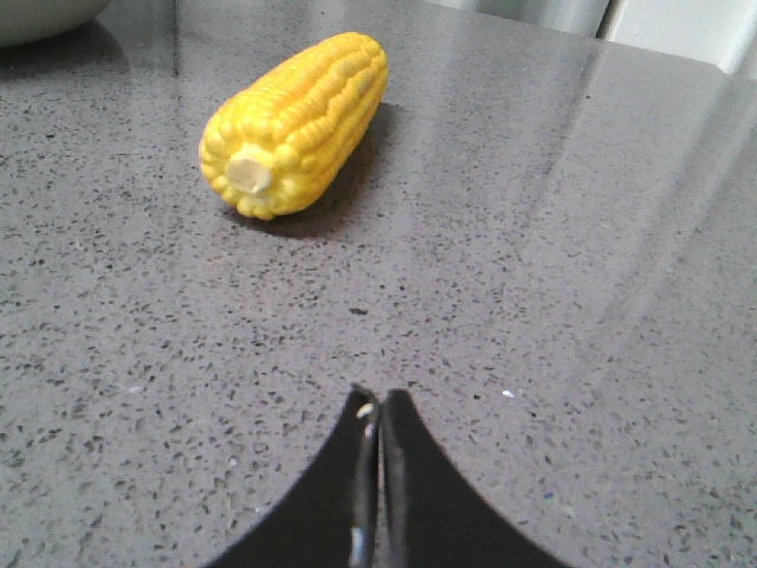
To grasp the corn, the gripper must open about 0.049 m.
The picture puts the corn at a depth of 0.203 m.
